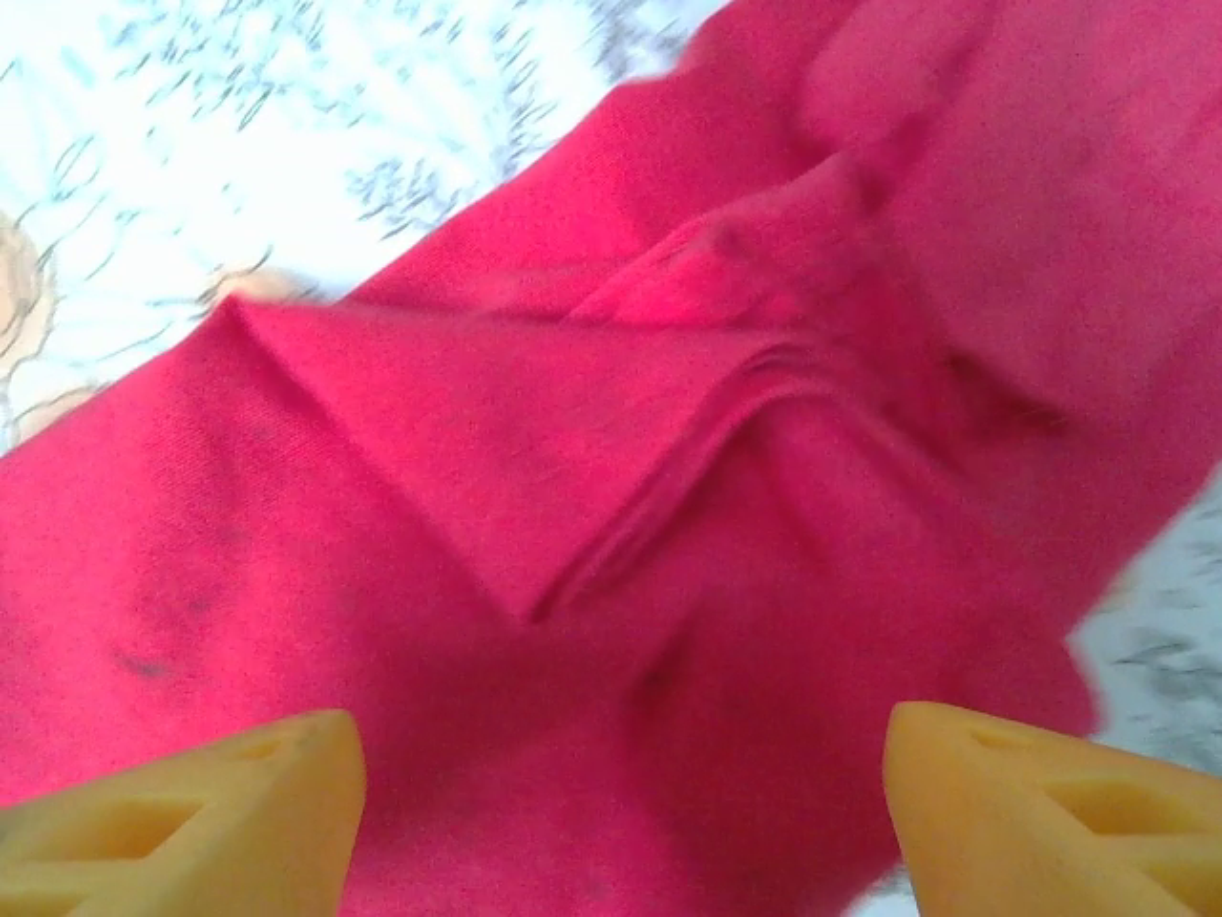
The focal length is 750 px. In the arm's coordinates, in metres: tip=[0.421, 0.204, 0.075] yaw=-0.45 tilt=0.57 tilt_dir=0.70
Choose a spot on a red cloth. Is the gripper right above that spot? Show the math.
Red cloth: at (753, 297)
Going straight down, the gripper lands at: (573, 685)
Error right in the picture ≈ 0.030 m
Error up in the picture ≈ 0.065 m
Picture right, in the arm's axes = (cos(yaw), sin(yaw)) = (cos(-0.45), sin(-0.45)) = (0.900, -0.435)
Picture up, in the arm's axes = (-sin(yaw), cos(yaw)) = (0.435, 0.900)
Move = error right * picture right + error up * picture up = 0.030 * (0.900, -0.435) + 0.065 * (0.435, 0.900) = (0.055, 0.045) m
Goal = tip + move = (0.421, 0.204) + (0.055, 0.045) = (0.476, 0.249) m
Length of the move = sqrt(0.055^2 + 0.045^2) = 0.071 m
Lined up (within 0.02 m)? 0.071 >= 0.02, so no
